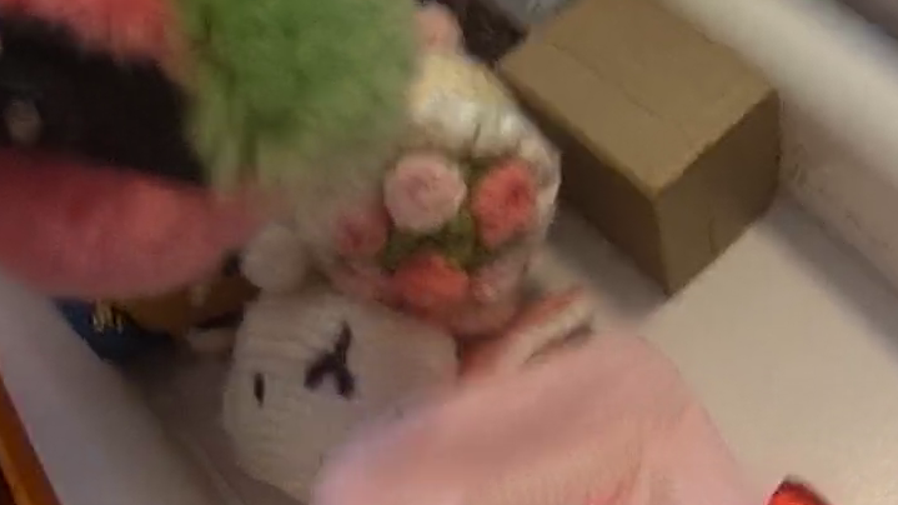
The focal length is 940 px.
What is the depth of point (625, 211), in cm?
23.2
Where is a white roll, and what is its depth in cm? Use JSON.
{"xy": [892, 158], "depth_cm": 20.7}
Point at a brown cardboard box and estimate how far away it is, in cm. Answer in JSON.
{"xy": [663, 124], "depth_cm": 21.8}
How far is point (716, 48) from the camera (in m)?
0.224
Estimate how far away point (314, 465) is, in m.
0.221
